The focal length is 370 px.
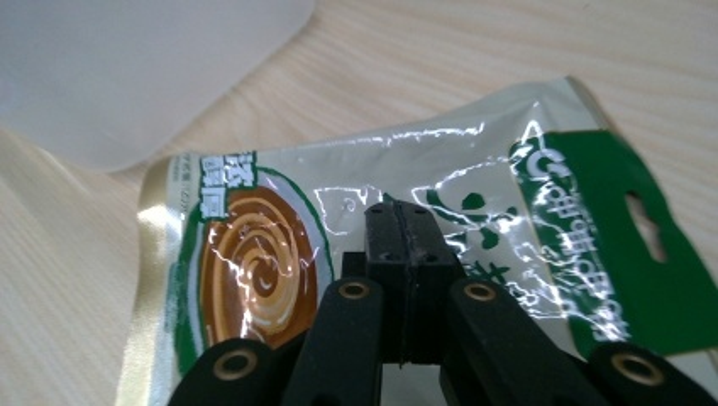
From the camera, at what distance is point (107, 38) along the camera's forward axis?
0.157 m

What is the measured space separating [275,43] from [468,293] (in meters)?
0.153

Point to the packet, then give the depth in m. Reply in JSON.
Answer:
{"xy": [254, 261], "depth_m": 0.111}

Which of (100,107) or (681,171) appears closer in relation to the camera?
(681,171)

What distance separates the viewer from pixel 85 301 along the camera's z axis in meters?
0.130

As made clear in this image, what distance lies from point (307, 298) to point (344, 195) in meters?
0.035

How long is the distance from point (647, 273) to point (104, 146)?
0.682 feet

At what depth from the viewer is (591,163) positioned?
0.122m

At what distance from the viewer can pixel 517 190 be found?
0.121m

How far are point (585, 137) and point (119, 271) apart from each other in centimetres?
17.2

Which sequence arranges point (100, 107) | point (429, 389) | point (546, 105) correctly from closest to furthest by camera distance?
point (429, 389) < point (546, 105) < point (100, 107)

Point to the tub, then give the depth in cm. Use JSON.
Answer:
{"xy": [127, 68], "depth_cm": 16.3}

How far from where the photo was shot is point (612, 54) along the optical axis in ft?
0.502

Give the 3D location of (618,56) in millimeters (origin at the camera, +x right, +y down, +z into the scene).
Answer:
(108, -61, 152)

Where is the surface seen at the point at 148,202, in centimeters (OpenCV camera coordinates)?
(-7.6, 0.0, 13.3)

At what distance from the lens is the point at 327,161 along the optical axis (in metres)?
0.123

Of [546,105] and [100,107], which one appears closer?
[546,105]

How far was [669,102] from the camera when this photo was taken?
0.456 feet

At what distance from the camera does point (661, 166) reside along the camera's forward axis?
0.128m
